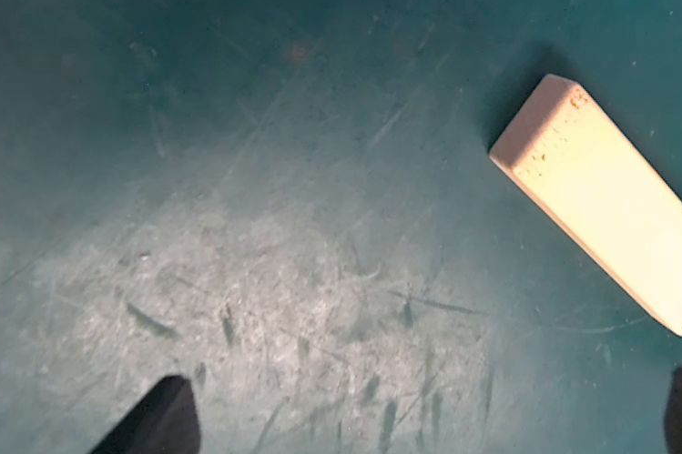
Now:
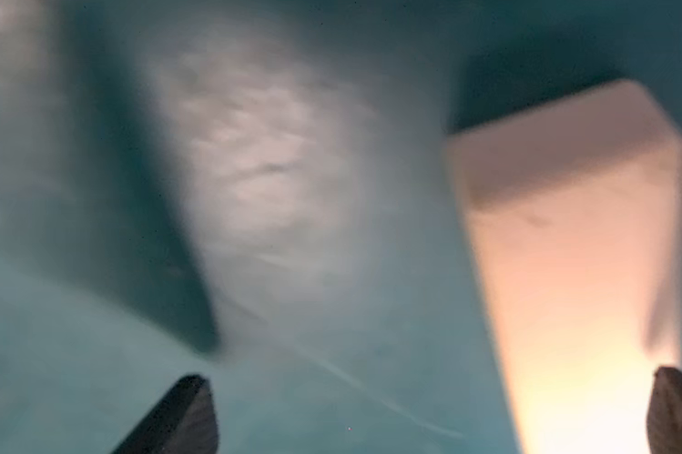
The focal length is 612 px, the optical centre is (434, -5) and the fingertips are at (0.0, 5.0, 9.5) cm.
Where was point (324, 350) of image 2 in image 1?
[503, 306]
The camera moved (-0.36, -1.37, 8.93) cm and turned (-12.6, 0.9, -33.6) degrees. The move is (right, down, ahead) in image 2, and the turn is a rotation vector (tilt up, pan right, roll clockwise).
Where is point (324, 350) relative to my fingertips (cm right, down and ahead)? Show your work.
In image 1: (503, 306)
Lens distortion: small
Without the rotation = (503, 306) rotated by (12.6, -0.9, 33.6) degrees = (356, 143)
Parallax in y = 143 - 350 = -207 px
Pixels from centre = 143 - (-5) = 148 px
Depth = (focal length * move down - pixels from centre * move ahead) / parallax = (612 * (-1.37) - 148 * 8.93) / (-207) = (-838.44 - 1321.64) / (-207) = -2160.08 / (-207) = 10.4 cm
Right of the camera ≈ -1.9 cm
Down from the camera ≈ 5.7 cm
Offset = (right, down, depth) - fingertips = (-1.9, 5.7, 10.4) - (0.0, 5.0, 9.5) = (-1.9, 0.7, 0.9) cm
Between the fingers? maybe
